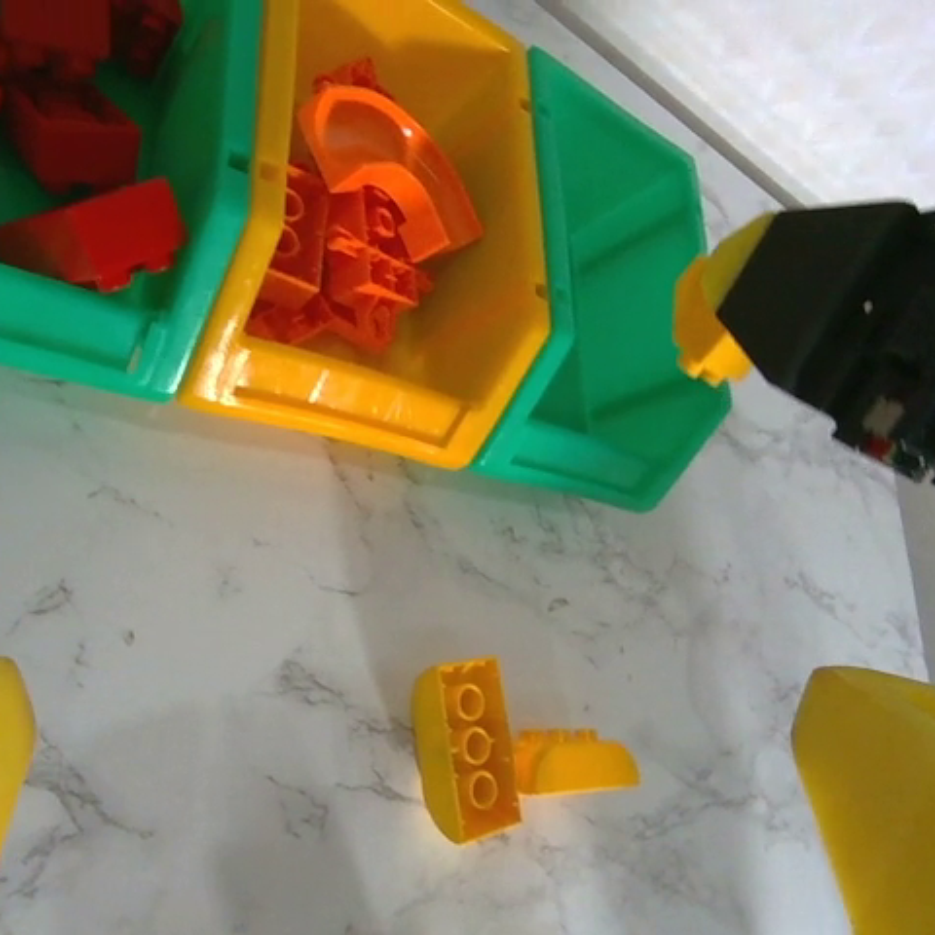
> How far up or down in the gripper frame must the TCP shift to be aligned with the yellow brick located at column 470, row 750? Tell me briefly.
You need 16.7 centimetres down.
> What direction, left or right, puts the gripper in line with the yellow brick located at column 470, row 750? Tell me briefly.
Right for the yellow brick located at column 470, row 750.
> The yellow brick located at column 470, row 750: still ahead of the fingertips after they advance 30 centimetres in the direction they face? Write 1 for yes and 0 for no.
0
